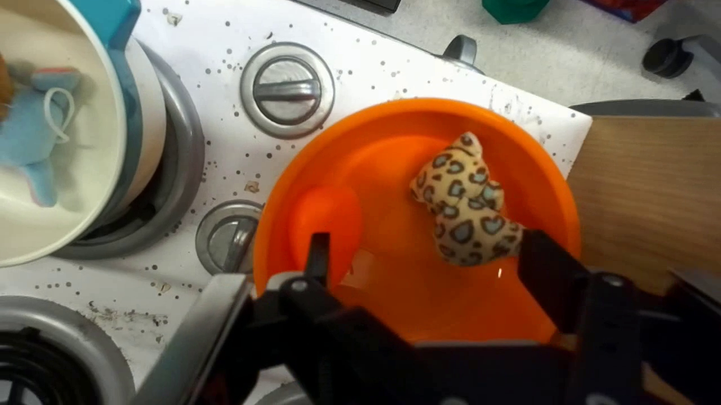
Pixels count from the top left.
distance from camera to the spot at <151, 272>? Tell me briefly.
Answer: It's 10.1 inches away.
The orange bowl seen at <413, 109> is how far from the camera? Tell me briefly.
Answer: 7.6 inches or so.
If you measured from the camera, would the blue toy seen at <34, 124> or the spot at <394, 359> be closer? Tell me briefly.
Answer: The spot at <394, 359> is the nearer one.
What's the camera's distance to the spot at <533, 21>? Tell me briefly.
Answer: The depth is 31.7 inches.
